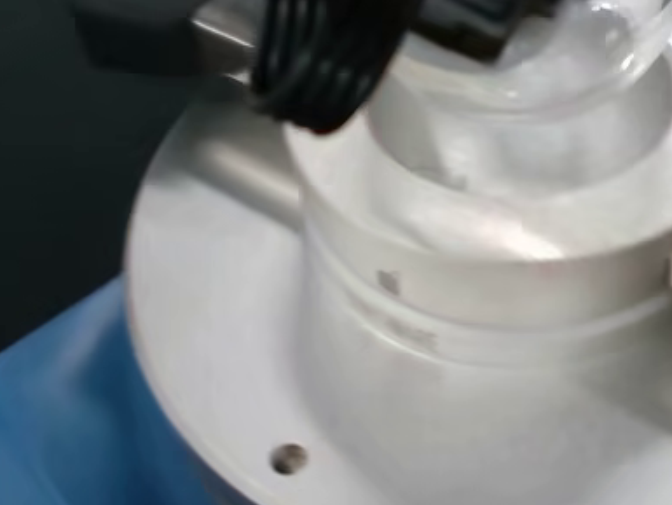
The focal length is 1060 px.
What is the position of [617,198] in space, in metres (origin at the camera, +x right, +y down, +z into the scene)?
(0.041, -0.008, 0.153)

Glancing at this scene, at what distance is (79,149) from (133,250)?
0.171m

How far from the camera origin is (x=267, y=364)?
175 millimetres

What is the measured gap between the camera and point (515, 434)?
16.0 centimetres

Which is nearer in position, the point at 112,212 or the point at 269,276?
the point at 269,276

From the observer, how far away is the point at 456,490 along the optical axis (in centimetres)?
15.6

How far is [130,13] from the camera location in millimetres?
202

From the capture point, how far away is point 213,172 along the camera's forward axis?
0.672 feet

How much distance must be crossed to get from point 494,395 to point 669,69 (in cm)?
6.0

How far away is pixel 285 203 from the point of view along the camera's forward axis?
7.75 inches

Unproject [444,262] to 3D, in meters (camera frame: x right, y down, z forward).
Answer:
(0.016, 0.002, 0.154)

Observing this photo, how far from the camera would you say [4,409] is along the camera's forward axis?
0.700 ft

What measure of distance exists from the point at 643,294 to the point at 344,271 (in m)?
0.047

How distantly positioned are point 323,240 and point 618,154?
50mm

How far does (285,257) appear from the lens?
0.189 metres

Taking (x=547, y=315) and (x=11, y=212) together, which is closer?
(x=547, y=315)

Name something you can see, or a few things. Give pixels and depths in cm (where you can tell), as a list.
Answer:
- round metal block (550, 318): 15.8 cm
- clear round-bottom flask (624, 2)

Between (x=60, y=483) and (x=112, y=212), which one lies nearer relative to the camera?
(x=60, y=483)
